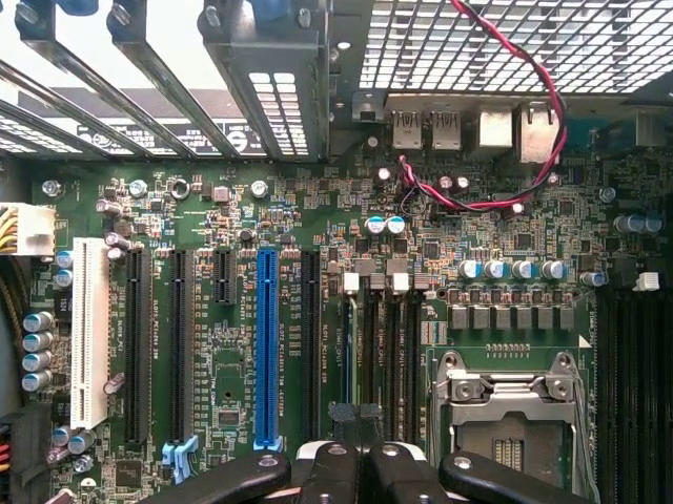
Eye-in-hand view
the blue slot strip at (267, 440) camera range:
192 millimetres
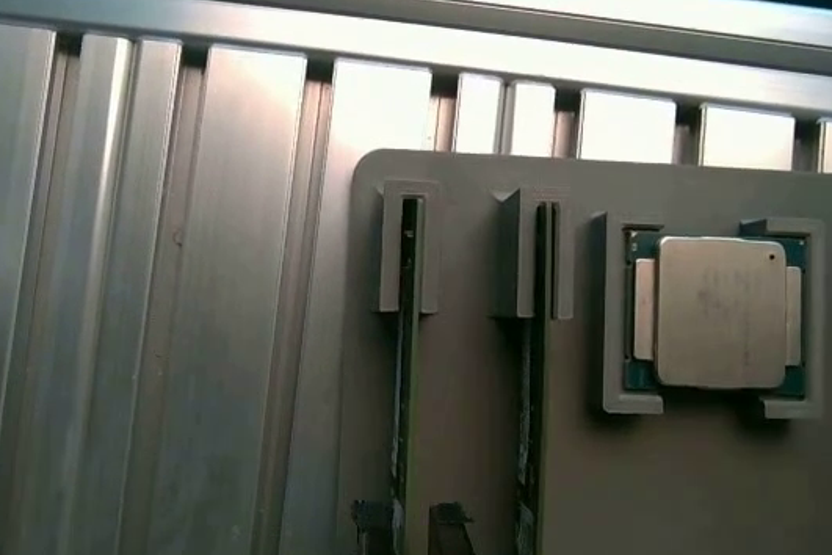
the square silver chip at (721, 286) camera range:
174 millimetres
